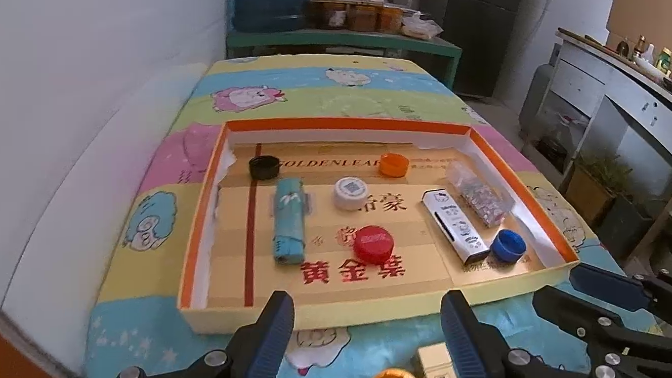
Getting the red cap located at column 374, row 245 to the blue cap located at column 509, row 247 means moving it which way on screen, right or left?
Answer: right
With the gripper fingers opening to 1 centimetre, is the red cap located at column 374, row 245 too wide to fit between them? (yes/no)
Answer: yes
